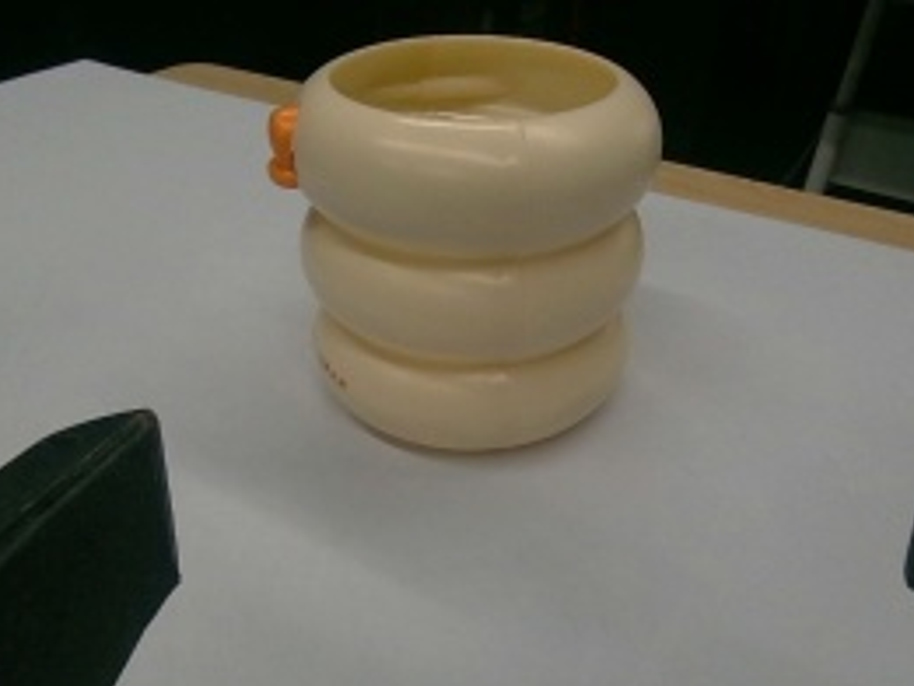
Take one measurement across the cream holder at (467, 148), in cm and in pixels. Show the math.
Real span ≈ 9.5 cm
Opposite edges: (302, 243), (639, 243)
Span in pixels = 639 − 302 = 337 px
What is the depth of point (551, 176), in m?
0.179
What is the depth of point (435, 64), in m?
0.242
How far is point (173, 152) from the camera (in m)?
0.423
